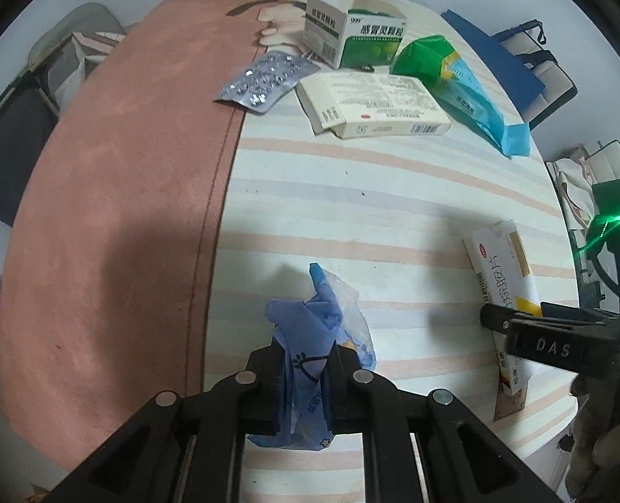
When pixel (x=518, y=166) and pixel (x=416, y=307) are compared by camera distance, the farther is pixel (x=518, y=166).
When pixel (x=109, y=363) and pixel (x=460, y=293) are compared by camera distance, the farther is pixel (x=460, y=293).
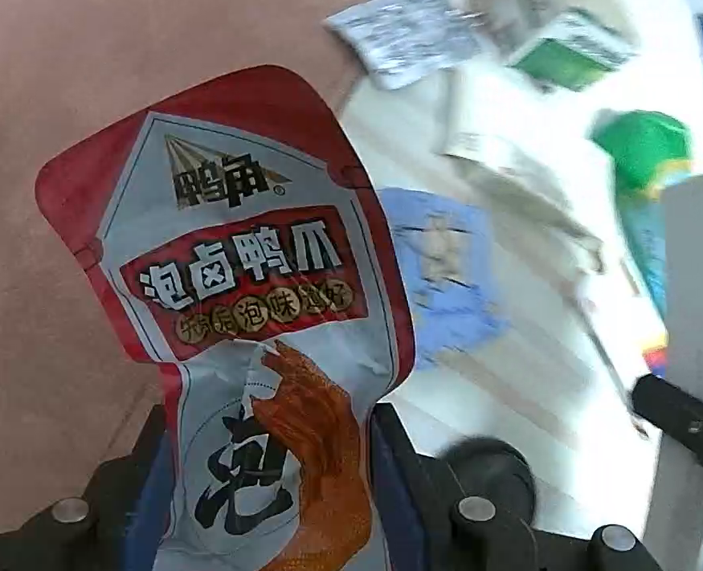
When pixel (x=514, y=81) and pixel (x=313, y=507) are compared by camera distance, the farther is pixel (x=514, y=81).
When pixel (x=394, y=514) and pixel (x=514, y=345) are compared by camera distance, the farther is pixel (x=514, y=345).
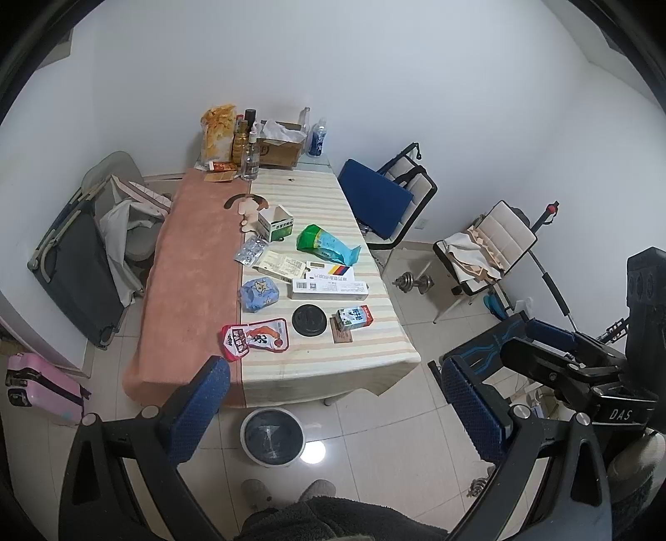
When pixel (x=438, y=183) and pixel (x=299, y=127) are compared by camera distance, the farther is pixel (x=438, y=183).
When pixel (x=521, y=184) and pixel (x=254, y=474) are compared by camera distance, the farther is pixel (x=521, y=184).
